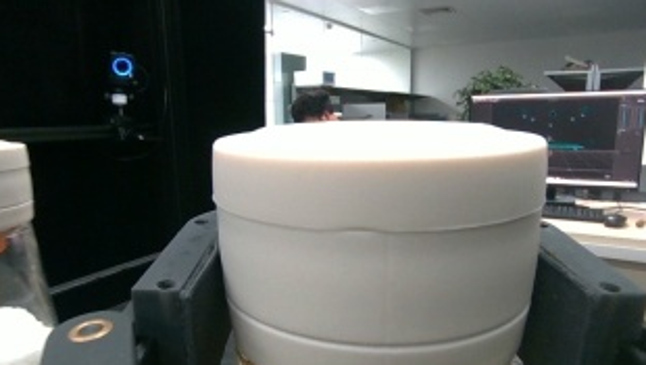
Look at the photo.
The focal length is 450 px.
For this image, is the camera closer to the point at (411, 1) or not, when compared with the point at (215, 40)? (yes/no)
no

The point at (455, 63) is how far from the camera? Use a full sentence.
From where the picture was taken, the point at (455, 63) is about 472 centimeters away.

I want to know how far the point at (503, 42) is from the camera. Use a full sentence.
The distance from the camera to the point at (503, 42) is 451 centimeters.

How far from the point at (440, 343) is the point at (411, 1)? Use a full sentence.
Going straight from the point at (411, 1) to the point at (440, 343) covers 438 centimeters.

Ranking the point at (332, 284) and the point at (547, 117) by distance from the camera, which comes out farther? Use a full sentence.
For the point at (332, 284) versus the point at (547, 117), the deeper object is the point at (547, 117).

